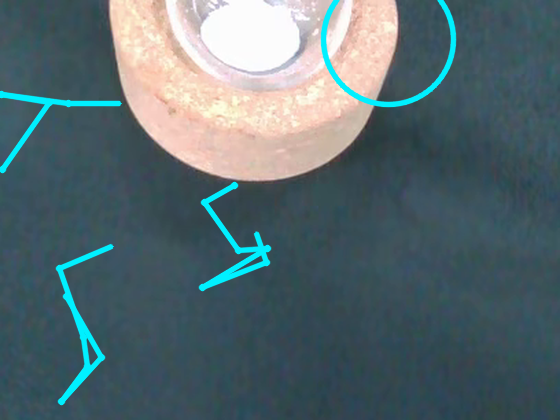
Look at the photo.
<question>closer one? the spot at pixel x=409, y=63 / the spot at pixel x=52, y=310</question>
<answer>the spot at pixel x=52, y=310</answer>
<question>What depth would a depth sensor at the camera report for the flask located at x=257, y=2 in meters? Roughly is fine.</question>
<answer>0.22 metres</answer>
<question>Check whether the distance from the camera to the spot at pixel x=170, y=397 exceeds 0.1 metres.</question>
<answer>yes</answer>
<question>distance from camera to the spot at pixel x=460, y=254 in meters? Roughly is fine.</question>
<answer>0.24 metres</answer>
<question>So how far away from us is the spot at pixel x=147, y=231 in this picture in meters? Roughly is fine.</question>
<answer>0.23 metres</answer>
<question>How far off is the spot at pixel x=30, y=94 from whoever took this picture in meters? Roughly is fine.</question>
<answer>0.25 metres</answer>
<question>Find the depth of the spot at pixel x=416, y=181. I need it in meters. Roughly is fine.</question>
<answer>0.25 metres</answer>
